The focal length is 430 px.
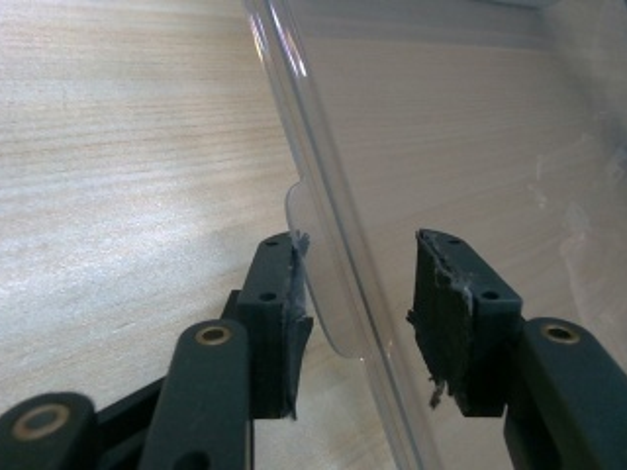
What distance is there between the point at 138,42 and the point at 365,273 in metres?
0.100

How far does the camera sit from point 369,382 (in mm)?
111

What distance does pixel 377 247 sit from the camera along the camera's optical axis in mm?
151

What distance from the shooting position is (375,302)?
5.16 inches

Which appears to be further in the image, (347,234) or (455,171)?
(455,171)

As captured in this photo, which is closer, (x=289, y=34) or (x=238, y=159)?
(x=238, y=159)

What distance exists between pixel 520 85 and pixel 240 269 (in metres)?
0.239

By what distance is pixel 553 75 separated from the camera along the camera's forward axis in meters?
0.299

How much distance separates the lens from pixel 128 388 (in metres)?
0.094

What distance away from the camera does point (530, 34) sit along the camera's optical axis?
304mm

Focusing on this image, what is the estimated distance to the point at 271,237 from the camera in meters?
0.122

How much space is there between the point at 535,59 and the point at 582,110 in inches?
2.04

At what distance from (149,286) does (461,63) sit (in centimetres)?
21.1

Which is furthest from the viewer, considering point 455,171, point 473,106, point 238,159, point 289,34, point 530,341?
point 473,106

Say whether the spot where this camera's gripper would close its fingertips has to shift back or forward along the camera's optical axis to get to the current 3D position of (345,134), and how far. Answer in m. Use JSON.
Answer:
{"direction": "forward", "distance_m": 0.053}

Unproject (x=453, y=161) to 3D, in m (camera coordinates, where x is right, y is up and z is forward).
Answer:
(0.066, 0.035, 0.199)

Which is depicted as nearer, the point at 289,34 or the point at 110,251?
the point at 110,251

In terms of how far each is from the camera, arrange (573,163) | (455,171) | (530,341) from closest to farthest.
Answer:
1. (530,341)
2. (455,171)
3. (573,163)

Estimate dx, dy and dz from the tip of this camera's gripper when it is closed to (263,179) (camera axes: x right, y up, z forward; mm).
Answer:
(-28, 25, 21)

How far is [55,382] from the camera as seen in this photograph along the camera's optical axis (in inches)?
3.48

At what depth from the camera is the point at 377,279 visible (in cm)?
14.0

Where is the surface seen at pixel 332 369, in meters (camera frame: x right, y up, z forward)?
(0.005, -0.037, 0.116)

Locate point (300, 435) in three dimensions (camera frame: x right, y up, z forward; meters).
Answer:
(-0.003, -0.052, 0.109)

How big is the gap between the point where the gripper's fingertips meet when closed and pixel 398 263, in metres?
0.044

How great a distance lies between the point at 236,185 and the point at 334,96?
2.62 inches

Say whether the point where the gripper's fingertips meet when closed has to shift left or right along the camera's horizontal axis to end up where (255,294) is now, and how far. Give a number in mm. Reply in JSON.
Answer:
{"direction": "left", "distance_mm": 23}
